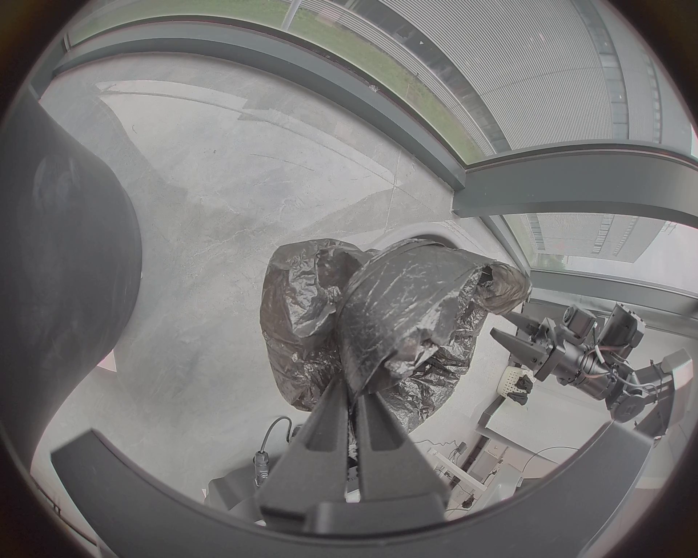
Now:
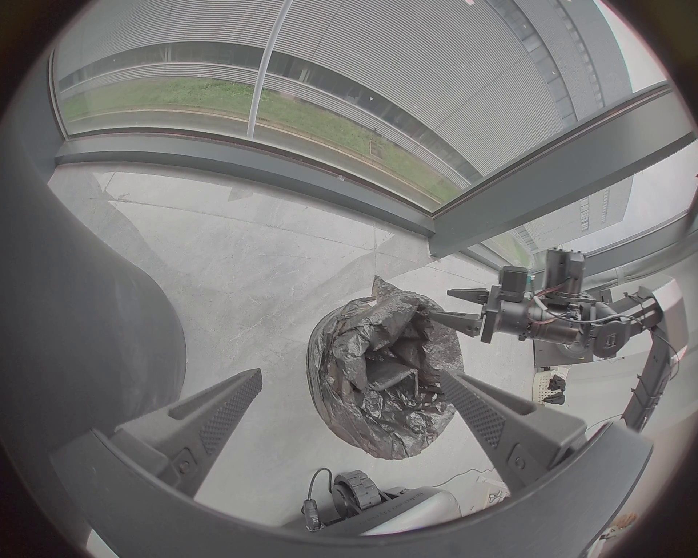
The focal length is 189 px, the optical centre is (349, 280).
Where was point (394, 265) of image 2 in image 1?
[411, 207]
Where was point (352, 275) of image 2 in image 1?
[360, 204]
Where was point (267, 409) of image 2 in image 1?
[228, 343]
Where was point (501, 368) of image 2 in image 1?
[481, 350]
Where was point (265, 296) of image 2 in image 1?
[247, 205]
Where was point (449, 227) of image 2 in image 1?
[482, 186]
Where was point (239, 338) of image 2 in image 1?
[205, 253]
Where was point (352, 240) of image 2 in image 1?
[369, 163]
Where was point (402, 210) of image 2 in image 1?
[435, 149]
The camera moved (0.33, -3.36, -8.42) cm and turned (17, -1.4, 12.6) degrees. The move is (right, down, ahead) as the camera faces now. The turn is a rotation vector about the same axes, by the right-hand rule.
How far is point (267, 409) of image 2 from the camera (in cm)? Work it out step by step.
Same point in image 1: (228, 343)
Lens distortion: too large to triangulate
Estimated depth ≈ 32.5 cm
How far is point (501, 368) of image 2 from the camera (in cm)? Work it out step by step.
Same point in image 1: (481, 350)
Lens distortion: too large to triangulate
Estimated depth ≈ 84.4 cm
